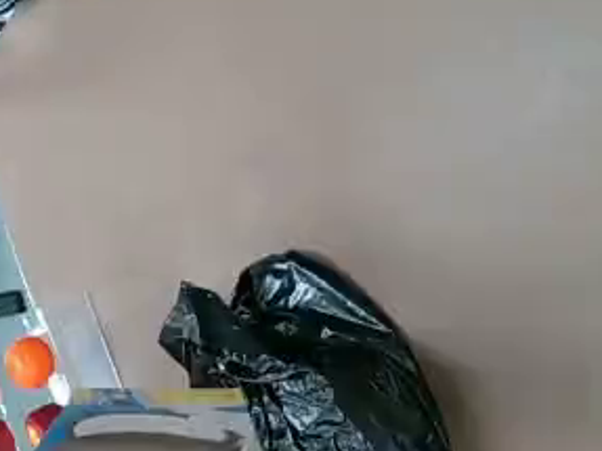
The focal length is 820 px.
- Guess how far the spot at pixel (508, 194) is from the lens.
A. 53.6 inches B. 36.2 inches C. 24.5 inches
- C
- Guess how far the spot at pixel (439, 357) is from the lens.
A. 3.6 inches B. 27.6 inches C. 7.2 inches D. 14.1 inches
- B
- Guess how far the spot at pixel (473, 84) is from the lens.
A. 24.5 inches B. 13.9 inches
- A
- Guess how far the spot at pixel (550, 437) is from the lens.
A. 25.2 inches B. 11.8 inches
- A
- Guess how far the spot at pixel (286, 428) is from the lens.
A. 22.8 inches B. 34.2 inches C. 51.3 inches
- B
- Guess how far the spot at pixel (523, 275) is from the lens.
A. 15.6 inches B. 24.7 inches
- B
